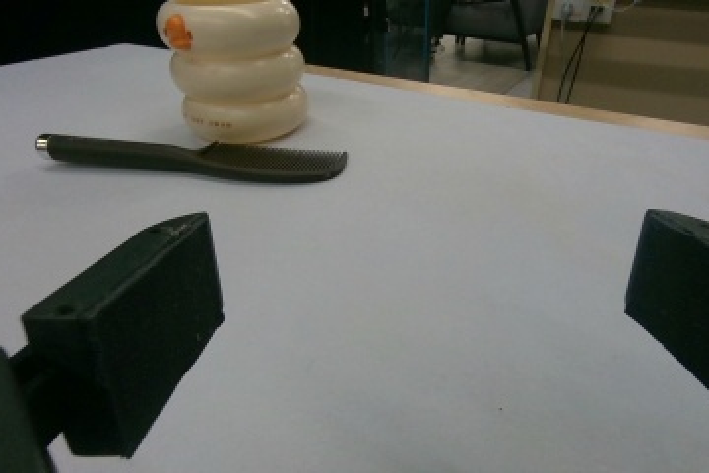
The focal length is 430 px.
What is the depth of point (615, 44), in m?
1.294
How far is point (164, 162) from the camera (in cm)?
30.3
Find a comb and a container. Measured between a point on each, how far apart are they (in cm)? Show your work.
Comb: pixel (193, 160), depth ≈ 30.0 cm
Container: pixel (239, 67), depth ≈ 30.8 cm
Offset across the image ≈ 7.4 cm
Depth offset = 30.8 - 30.0 = 0.8 cm
Total distance = sqrt(offset across the image^2 + depth offset^2) = sqrt(7.4^2 + 0.8^2) = 7.4 cm
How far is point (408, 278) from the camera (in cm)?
21.1
